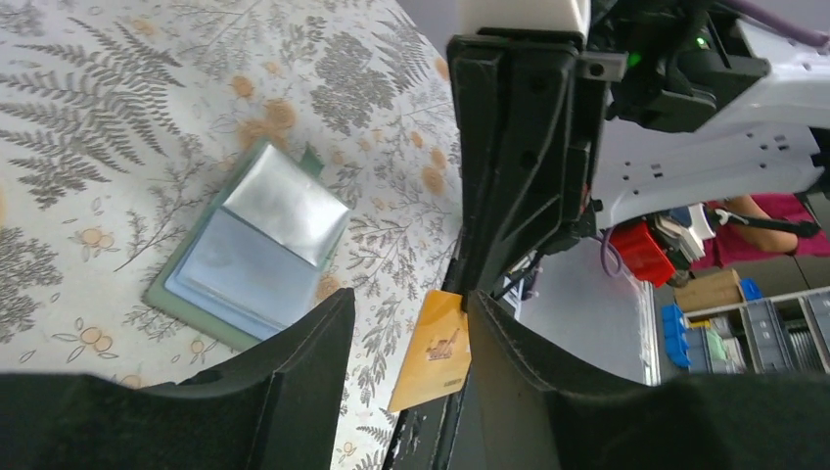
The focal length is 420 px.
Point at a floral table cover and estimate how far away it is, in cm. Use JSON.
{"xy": [148, 83], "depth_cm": 31.3}
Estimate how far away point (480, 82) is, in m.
0.187
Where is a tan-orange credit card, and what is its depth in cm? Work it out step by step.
Location: (437, 361)
Edge pixels: (423, 402), (459, 296)
Size in pixels = √((459 − 423)² + (402 − 296)²) = 112 px
Physical size ≈ 5.2 cm
Distance from the camera = focal length × physical size / size in pixels = 420 × 5.2 / 112 = 19.5 cm
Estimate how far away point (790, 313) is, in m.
3.657
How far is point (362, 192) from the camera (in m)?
0.432
